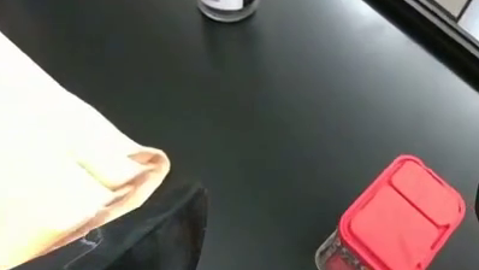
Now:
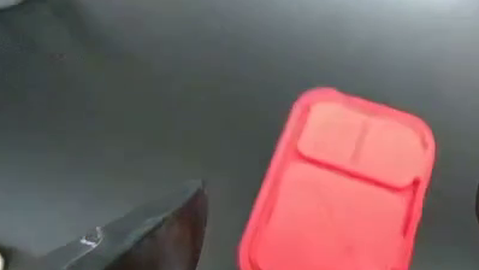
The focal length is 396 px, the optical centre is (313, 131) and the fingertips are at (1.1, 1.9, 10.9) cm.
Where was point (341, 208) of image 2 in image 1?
[404, 219]
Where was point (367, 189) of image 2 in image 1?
[420, 217]
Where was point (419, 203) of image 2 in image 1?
[445, 237]
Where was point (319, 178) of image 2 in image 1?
[397, 199]
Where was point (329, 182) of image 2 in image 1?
[402, 204]
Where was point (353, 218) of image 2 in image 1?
[408, 227]
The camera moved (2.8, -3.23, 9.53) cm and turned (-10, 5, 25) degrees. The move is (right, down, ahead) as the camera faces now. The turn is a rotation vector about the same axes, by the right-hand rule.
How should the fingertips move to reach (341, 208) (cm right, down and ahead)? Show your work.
In image 1: (404, 219)
Lens distortion: small
With the camera's turn undone = (404, 219) rotated by (10, -5, -25) degrees = (381, 112)
Disparity in y = 112 - 208 = -96 px
Pixels from centre = 112 - 131 = -19 px
Depth = (focal length * move down - pixels from centre * move ahead) / disparity = (396 * (-3.23) - (-19) * 9.53) / (-96) = (-1279.08 - (-181.07)) / (-96) = -1098.01 / (-96) = 11.4 cm
Right of the camera = (x - centre x) * depth / focal length = (341 - 313) * 11.4 / 396 = 0.8 cm
Down from the camera = (y - centre y) * depth / focal length = (208 - 131) * 11.4 / 396 = 2.2 cm
From the fingertips = (right, down, depth) - fingertips = (0.8, 2.2, 11.4) - (1.1, 1.9, 10.9) = (-0.3, 0.3, 0.5) cm
Would the fingertips close on that exact spot? yes
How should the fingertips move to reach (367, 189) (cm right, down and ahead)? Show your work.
In image 1: (420, 217)
Lens distortion: small
With the camera's turn undone = (420, 217) rotated by (10, -5, -25) degrees = (394, 104)
Disparity in y = 104 - 189 = -85 px
Pixels from centre = 104 - 131 = -27 px
Depth = (focal length * move down - pixels from centre * move ahead) / disparity = (396 * (-3.23) - (-27) * 9.53) / (-85) = (-1279.08 - (-257.31)) / (-85) = -1021.77 / (-85) = 12.0 cm
Right of the camera = (x - centre x) * depth / focal length = (367 - 313) * 12.0 / 396 = 1.6 cm
Down from the camera = (y - centre y) * depth / focal length = (189 - 131) * 12.0 / 396 = 1.8 cm
From the fingertips = (right, down, depth) - fingertips = (1.6, 1.8, 12.0) - (1.1, 1.9, 10.9) = (0.5, -0.1, 1.1) cm
Would the fingertips close on that exact spot? maybe
